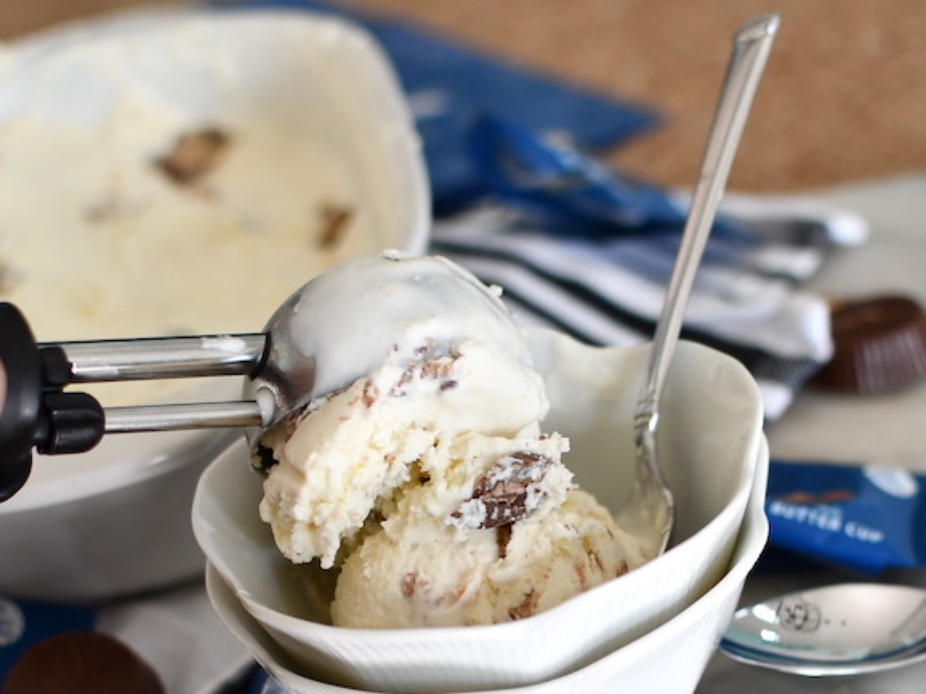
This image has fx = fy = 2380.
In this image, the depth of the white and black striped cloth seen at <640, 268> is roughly 57 centimetres.
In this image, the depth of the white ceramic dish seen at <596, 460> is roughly 44 centimetres.
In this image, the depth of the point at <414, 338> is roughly 39 centimetres.
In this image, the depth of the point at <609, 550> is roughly 41 centimetres.
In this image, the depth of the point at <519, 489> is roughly 39 centimetres.
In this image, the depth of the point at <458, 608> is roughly 40 centimetres.
